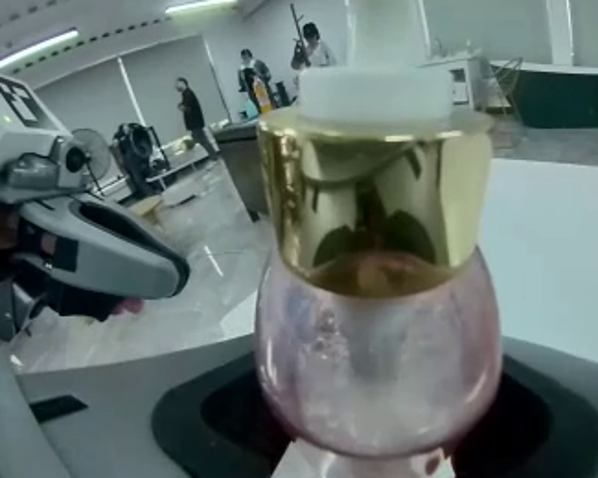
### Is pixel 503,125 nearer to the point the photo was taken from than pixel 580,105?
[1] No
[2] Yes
1

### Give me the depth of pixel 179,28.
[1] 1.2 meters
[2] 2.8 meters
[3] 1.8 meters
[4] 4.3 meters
4

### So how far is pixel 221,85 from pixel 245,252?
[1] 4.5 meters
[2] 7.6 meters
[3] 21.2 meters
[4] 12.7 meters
1

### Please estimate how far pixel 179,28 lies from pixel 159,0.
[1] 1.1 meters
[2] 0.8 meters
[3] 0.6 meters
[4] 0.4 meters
1

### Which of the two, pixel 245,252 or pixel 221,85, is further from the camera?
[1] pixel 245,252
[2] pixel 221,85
2

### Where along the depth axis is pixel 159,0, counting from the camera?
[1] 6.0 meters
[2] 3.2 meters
2

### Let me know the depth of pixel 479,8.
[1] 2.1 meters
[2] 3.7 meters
1

